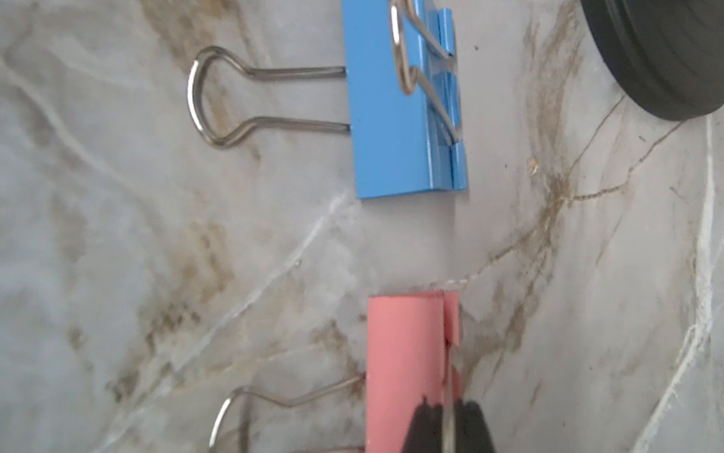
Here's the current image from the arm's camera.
Q: What is the distance between the camera and the spot at pixel column 311, row 53? Round it. Say it as you would aloud.
A: Thirteen centimetres
Q: What is the distance between the camera and the spot at pixel column 340, row 109? Round it. Say it as you would aloud.
A: Thirteen centimetres
Q: What is the distance between the camera and the spot at pixel column 563, row 110? Round it. Say it as you would aloud.
A: Sixteen centimetres
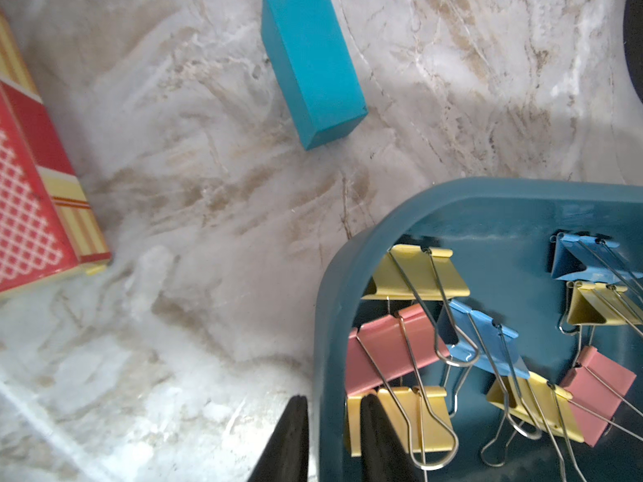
Q: What is the distance between the camera and the spot at pixel column 101, row 76? Round it. Say it as you would aloud.
A: Eleven centimetres
Q: What is the distance between the camera and the bright teal block located at column 313, row 66? Round it. Say it as you would aloud.
A: Eleven centimetres
Q: What is the distance between the camera and the spot at pixel column 386, row 51? Round it. Say it as you would aloud.
A: Fourteen centimetres
